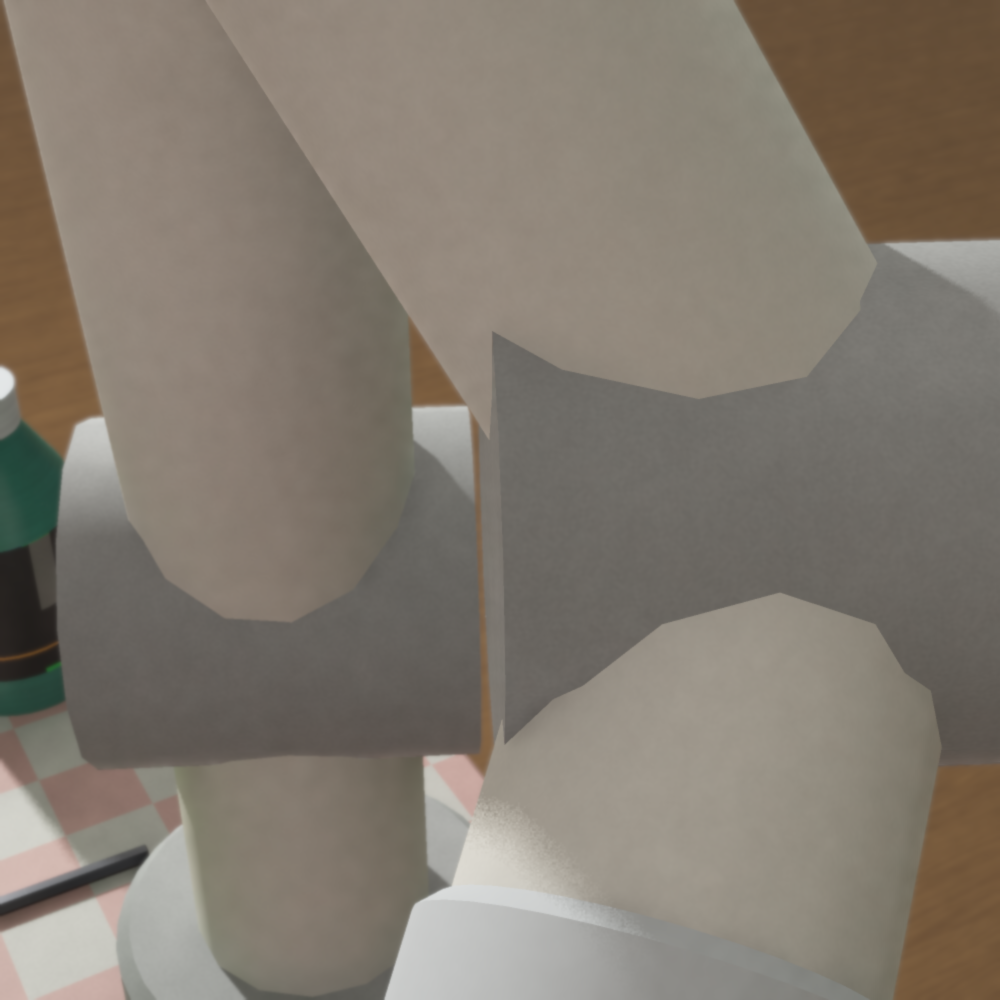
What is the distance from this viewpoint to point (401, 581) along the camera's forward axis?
0.34 m

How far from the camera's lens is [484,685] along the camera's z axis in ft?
6.18

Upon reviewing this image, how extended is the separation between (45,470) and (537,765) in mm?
345

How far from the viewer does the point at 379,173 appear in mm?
215

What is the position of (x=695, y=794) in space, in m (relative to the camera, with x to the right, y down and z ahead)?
(0.024, 0.036, 0.205)

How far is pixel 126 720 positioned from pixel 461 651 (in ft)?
0.24

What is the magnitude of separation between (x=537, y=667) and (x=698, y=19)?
0.280ft

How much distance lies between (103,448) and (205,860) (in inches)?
4.27

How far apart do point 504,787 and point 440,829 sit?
0.25 metres

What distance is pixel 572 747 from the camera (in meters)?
0.21

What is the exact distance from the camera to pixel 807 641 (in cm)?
21.4

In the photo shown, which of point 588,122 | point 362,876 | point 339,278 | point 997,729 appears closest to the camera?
point 588,122

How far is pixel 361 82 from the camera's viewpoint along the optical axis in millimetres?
207

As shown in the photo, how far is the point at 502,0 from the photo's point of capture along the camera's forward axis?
200 millimetres

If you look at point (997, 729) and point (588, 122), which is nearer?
point (588, 122)

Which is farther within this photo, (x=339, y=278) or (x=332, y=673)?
(x=332, y=673)

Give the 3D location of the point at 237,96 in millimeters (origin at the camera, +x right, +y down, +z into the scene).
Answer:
(-39, -60, 247)

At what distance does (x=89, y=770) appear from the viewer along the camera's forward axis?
20.96 inches

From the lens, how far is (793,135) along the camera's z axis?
224 mm

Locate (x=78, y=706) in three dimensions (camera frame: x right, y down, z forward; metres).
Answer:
(-0.088, 0.043, 0.346)

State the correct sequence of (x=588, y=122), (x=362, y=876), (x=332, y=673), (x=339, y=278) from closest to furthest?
(x=588, y=122), (x=339, y=278), (x=332, y=673), (x=362, y=876)

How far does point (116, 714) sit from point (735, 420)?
0.599 ft
